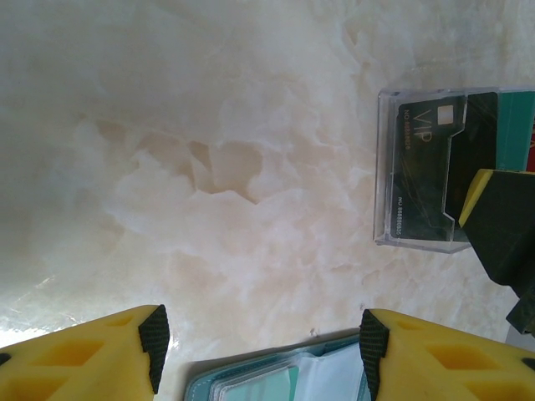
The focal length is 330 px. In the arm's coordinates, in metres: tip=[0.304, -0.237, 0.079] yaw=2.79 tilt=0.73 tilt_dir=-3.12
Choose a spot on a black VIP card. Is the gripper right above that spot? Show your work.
Black VIP card: pixel (426, 124)
Spot straight below the gripper: (169, 257)
Gap right in the picture ~ 0.159 m
Gap up in the picture ~ 0.059 m
Picture right, in the arm's axes = (cos(yaw), sin(yaw)) = (cos(2.79), sin(2.79)) = (-0.939, 0.344)
Picture up, in the arm's axes = (-sin(yaw), cos(yaw)) = (-0.344, -0.939)
Move = gap right * picture right + gap up * picture up = 0.159 * (-0.939, 0.344) + 0.059 * (-0.344, -0.939) = (-0.170, -0.001) m
Goal = tip + move = (0.304, -0.237) + (-0.170, -0.001) = (0.134, -0.238) m
Distance to move = sqrt((-0.170)**2 + (-0.001)**2) = 0.170 m
Lined up (within 0.02 m)? 0.170 >= 0.02, so no
